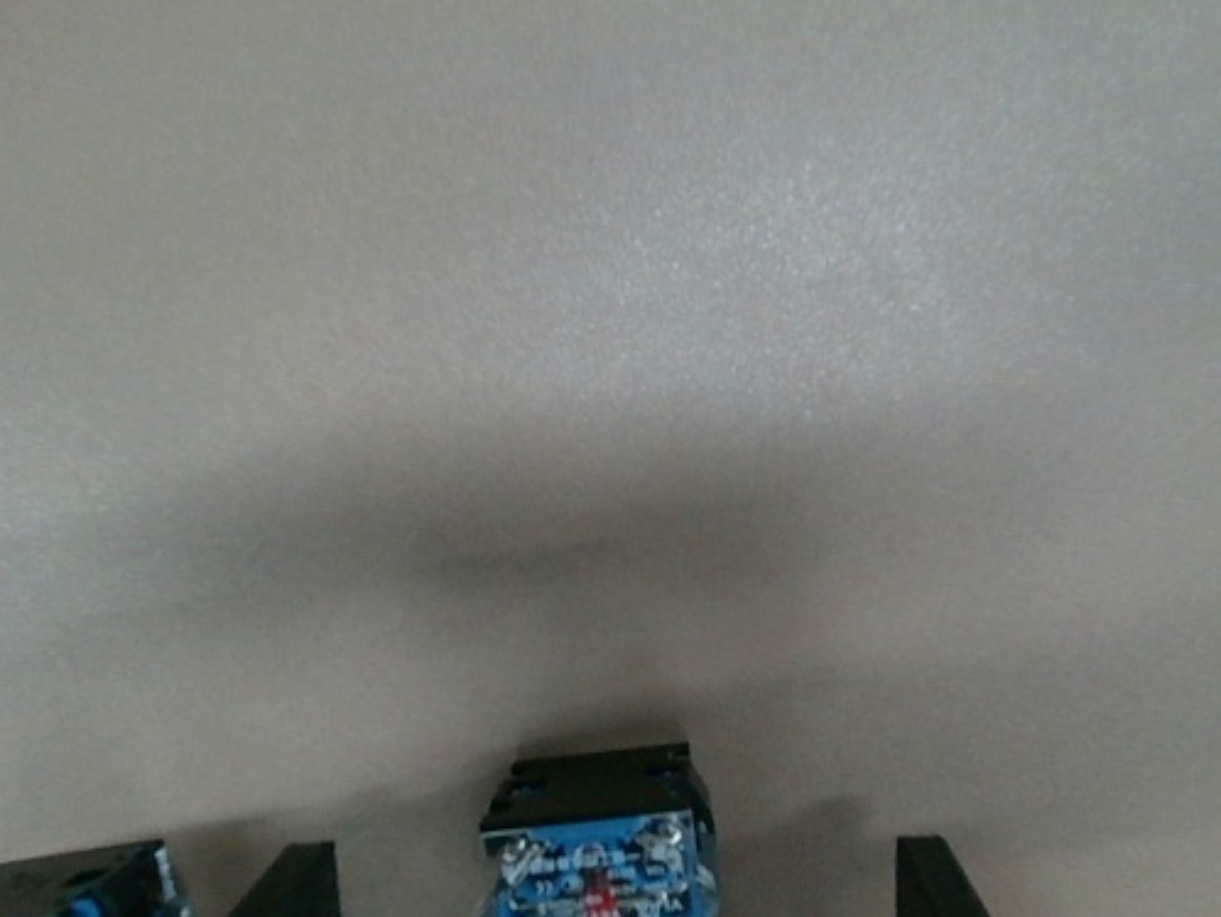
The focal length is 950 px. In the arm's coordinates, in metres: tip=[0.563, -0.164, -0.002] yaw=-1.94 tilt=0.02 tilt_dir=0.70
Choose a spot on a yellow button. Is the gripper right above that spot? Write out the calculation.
Yellow button: pixel (601, 888)
Going straight down, the gripper lands at: (617, 856)
Offset right in the picture ≈ -0.002 m
Offset up in the picture ≈ 0.002 m
Picture right, in the arm's axes = (cos(yaw), sin(yaw)) = (cos(-1.94), sin(-1.94)) = (-0.361, -0.933)
Picture up, in the arm's axes = (-sin(yaw), cos(yaw)) = (0.933, -0.361)
Move = offset right × picture right + offset up × picture up = -0.002 × (-0.361, -0.933) + 0.002 × (0.933, -0.361) = (0.003, 0.001) m
Goal = tip + move = (0.563, -0.164) + (0.003, 0.001) = (0.566, -0.163) m
Distance to move = √(0.003² + 0.001²) = 0.003 m
Lined up (within 0.02 m)? 0.003 < 0.02, so yes
